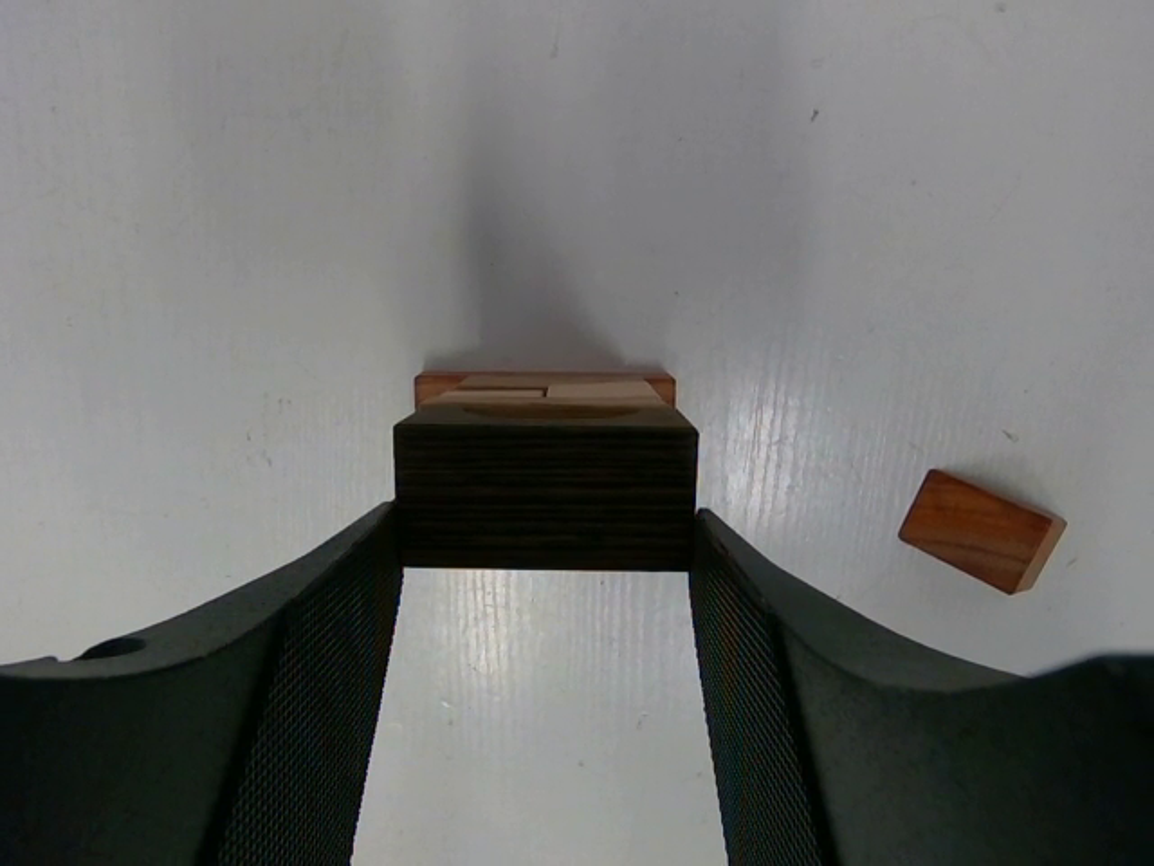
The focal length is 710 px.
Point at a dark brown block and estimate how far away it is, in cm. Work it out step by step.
Pixel: (502, 486)
Opposite edges: (397, 487), (695, 487)
Apparent size = 695 - 397 = 298 px
True size ≈ 5.8 cm
Depth = focal length * true size / apparent size = 710 * 5.8 / 298 = 13.8 cm
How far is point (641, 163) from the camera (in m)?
0.239
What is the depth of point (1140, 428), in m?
0.259
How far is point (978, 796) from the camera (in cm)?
4.7
